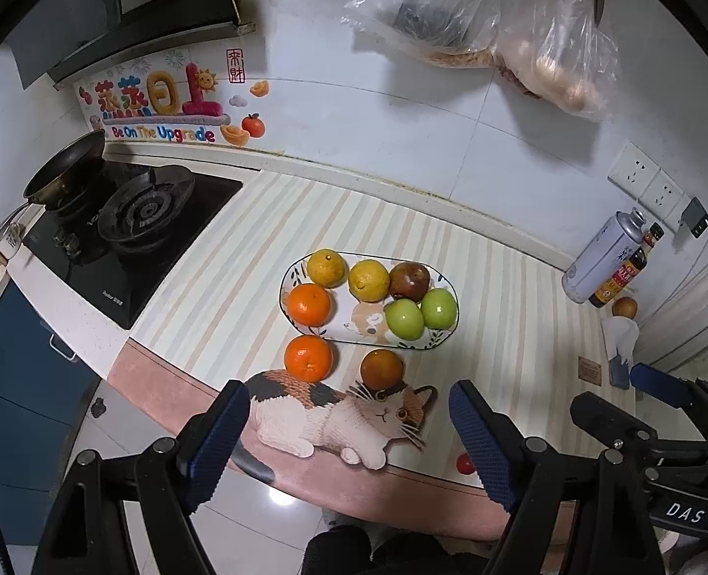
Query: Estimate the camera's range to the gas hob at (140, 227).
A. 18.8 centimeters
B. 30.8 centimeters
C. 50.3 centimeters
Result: C. 50.3 centimeters
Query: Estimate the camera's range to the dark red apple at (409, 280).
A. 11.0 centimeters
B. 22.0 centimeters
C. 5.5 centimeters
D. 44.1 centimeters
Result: D. 44.1 centimeters
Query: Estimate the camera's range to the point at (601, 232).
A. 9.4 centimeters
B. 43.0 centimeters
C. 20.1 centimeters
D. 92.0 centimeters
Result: B. 43.0 centimeters
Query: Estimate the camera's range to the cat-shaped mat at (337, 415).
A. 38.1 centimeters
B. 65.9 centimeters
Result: A. 38.1 centimeters
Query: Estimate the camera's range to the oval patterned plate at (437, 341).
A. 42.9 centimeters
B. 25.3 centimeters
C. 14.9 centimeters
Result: A. 42.9 centimeters
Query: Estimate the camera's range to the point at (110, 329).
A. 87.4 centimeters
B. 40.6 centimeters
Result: B. 40.6 centimeters
